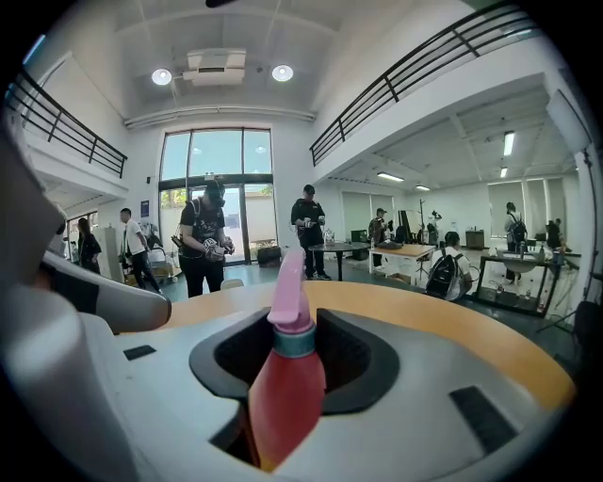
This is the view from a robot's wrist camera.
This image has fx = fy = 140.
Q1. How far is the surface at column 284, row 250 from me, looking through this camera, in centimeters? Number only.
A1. 322.5

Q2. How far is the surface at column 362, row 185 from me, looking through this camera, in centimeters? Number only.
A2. 400.6

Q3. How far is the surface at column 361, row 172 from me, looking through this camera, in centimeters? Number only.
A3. 312.9

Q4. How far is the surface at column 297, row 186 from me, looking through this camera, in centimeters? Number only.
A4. 337.8

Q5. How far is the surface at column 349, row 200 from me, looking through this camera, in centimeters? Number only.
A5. 394.6

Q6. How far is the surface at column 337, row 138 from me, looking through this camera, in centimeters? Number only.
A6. 245.9

